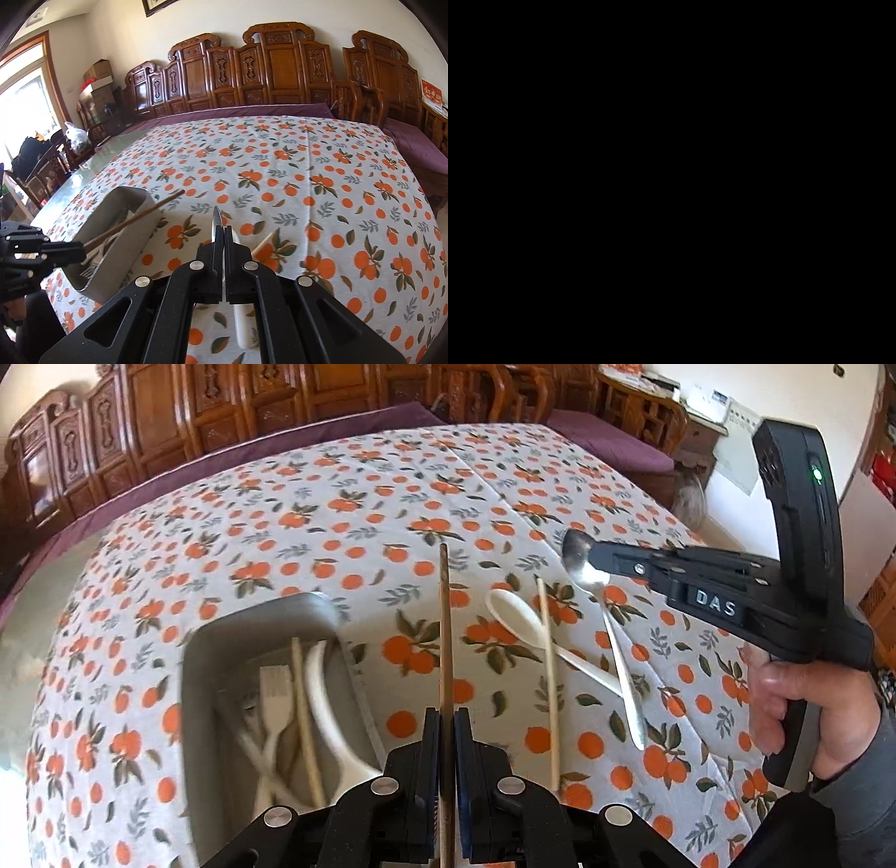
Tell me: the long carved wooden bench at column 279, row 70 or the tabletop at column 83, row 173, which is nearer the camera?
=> Going with the tabletop.
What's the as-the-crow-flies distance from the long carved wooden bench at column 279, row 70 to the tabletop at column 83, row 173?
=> Estimated: 1333 mm.
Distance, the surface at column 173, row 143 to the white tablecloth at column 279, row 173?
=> The distance is about 391 mm.
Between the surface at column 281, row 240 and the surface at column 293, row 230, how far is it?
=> 25 mm or so.
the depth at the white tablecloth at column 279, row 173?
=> Looks like 320 mm.
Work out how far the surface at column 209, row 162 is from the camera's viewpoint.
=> Estimated at 405 mm.
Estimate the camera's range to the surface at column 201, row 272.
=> It's about 76 mm away.
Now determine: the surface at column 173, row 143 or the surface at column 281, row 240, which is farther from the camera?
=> The surface at column 173, row 143, I'd say.
